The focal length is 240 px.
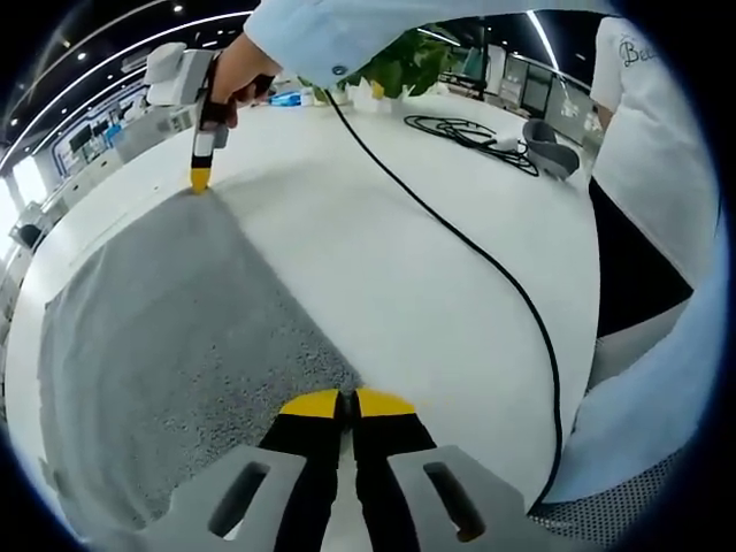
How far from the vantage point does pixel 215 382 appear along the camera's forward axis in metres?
0.12

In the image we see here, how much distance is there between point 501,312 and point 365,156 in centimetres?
26.8

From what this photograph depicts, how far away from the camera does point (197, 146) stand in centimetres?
21.7

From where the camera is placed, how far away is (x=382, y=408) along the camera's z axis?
8.7 centimetres

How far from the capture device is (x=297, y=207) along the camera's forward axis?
9.09 inches

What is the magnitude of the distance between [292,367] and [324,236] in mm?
113

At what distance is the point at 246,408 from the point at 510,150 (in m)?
0.55

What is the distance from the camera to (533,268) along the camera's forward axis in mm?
186

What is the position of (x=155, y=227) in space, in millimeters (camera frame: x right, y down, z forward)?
(-257, -67, 224)

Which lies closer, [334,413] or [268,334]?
[334,413]

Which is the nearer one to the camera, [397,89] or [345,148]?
[345,148]

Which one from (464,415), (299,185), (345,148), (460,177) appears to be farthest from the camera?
(345,148)

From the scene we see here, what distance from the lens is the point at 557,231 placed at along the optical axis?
8.98 inches

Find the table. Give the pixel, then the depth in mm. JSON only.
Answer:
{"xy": [380, 230], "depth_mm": 208}

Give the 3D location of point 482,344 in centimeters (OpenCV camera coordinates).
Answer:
(8.1, 4.2, 14.2)

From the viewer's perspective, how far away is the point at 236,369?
12.8cm

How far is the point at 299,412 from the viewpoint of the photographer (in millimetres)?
82

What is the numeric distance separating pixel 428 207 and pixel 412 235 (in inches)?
1.84
